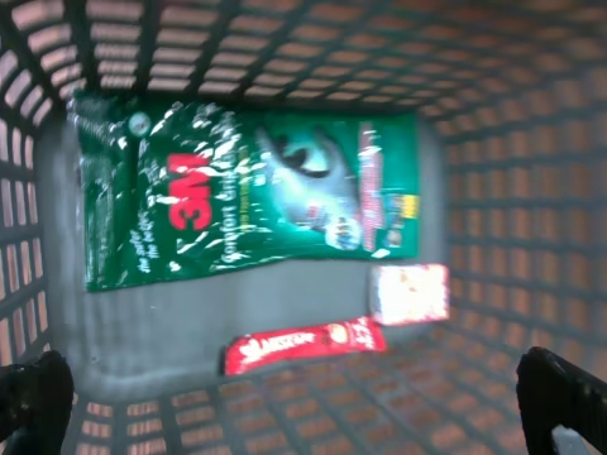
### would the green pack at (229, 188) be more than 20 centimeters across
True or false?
false

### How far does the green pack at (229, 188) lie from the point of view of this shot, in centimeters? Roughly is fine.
33

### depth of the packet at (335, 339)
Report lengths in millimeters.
364

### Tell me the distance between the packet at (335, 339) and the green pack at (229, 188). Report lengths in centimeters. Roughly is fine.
16

